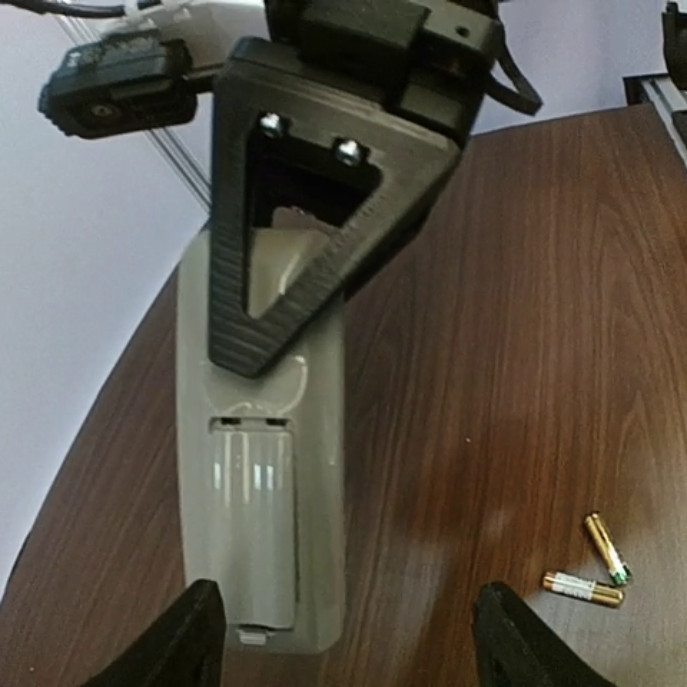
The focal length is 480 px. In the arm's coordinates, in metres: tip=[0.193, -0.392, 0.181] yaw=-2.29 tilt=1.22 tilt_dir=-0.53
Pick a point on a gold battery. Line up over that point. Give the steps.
Gold battery: pixel (558, 583)
Going straight down, the gripper lands at: (502, 666)
Offset right in the picture ~ 0.036 m
Offset up in the picture ~ 0.037 m
Picture right, in the arm's axes = (cos(yaw), sin(yaw)) = (cos(-2.29), sin(-2.29)) = (-0.659, -0.752)
Picture up, in the arm's axes = (-sin(yaw), cos(yaw)) = (0.752, -0.659)
Move = offset right * picture right + offset up * picture up = 0.036 * (-0.659, -0.752) + 0.037 * (0.752, -0.659) = (0.004, -0.051) m
Goal = tip + move = (0.193, -0.392) + (0.004, -0.051) = (0.197, -0.443) m
Distance to move = sqrt(0.004**2 + (-0.051)**2) = 0.051 m
Lined up already (within 0.02 m)? 0.051 >= 0.02, so no
